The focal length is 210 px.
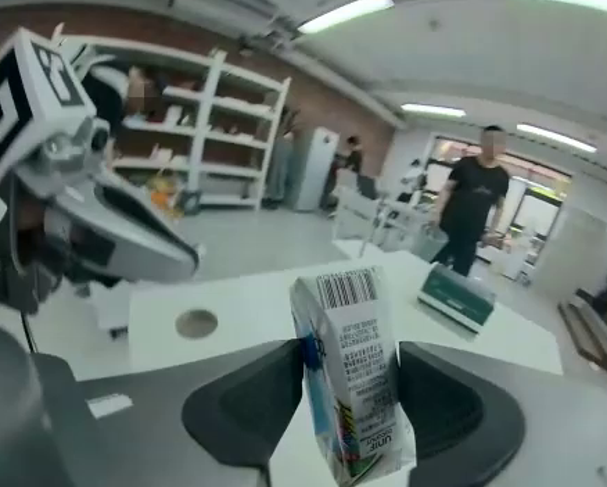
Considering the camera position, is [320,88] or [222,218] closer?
[222,218]

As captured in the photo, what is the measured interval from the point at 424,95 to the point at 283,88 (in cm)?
232.8

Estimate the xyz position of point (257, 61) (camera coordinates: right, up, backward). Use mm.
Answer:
(-850, 2750, -2652)

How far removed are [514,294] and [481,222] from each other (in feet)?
8.106

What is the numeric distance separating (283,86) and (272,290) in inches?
119.14

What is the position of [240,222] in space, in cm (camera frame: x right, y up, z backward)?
(-85.6, 27.5, -285.8)

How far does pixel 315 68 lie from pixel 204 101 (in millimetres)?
1881

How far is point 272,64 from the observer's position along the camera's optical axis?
277.3 cm

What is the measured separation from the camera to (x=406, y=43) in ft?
5.872

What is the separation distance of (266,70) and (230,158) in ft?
5.033

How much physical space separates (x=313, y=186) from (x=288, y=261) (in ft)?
6.437

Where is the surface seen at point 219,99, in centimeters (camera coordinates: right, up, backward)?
(-109.6, 172.1, -225.3)

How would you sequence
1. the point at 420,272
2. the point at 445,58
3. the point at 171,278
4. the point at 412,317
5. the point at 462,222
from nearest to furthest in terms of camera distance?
the point at 171,278 → the point at 412,317 → the point at 420,272 → the point at 462,222 → the point at 445,58

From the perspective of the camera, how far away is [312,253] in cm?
246.7

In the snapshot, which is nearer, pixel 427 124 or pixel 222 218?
pixel 222 218

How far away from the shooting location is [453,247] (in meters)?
1.304

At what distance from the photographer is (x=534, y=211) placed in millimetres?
2561

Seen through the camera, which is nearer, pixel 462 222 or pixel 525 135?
pixel 462 222

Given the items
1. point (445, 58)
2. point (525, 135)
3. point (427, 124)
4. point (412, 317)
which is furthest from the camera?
point (427, 124)

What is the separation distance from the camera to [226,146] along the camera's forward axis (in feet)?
10.343

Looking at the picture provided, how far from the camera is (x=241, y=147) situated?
10.790 ft

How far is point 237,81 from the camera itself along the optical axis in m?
2.513

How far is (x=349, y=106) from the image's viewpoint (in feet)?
12.528
